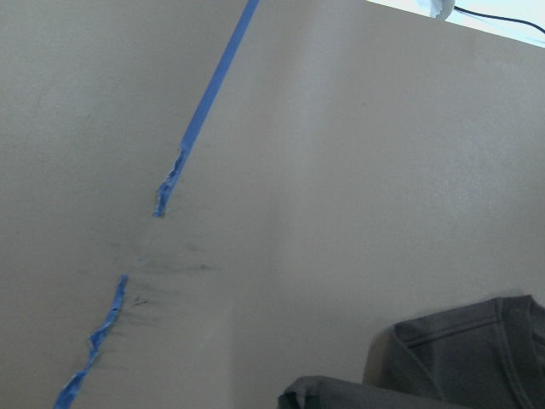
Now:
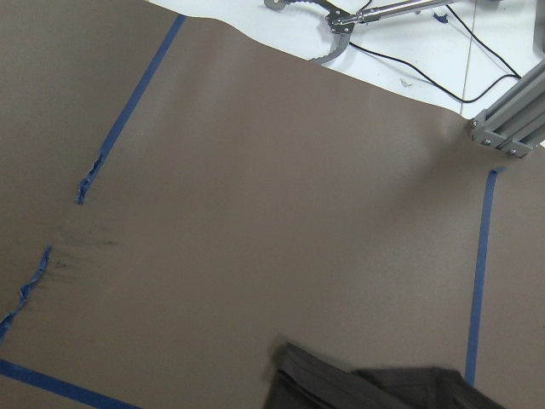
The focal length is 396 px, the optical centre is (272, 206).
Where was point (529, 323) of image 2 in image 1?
out of view
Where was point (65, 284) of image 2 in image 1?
[149, 328]
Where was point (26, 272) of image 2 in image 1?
[96, 313]
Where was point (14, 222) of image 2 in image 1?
[77, 245]
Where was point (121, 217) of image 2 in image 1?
[215, 232]
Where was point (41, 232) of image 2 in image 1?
[112, 256]
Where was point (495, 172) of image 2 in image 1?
out of view
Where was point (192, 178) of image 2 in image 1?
[303, 175]
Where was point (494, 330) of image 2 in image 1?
out of view
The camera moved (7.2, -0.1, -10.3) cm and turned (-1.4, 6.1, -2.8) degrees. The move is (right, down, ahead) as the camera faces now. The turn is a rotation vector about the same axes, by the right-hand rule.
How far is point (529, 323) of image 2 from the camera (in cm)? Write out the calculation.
In image 1: out of view, so can't triangulate
Depth by eye ≈ 39.3 cm
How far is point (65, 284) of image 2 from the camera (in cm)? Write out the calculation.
In image 1: (149, 328)
Lens distortion: small
Corrected for the turn = (149, 328) rotated by (1.4, -6.1, 2.8) degrees = (96, 315)
Parallax in x = 96 − 65 = 31 px
Pixels from centre = 96 − 272 = -176 px
Depth = (focal length × move right − pixels from centre × move ahead) ÷ parallax = (396 × 7.2 − (-176) × (-10.3)) ÷ 31 = (2851.2 − 1812.8) ÷ 31 = 1038.4 ÷ 31 = 33.5 cm
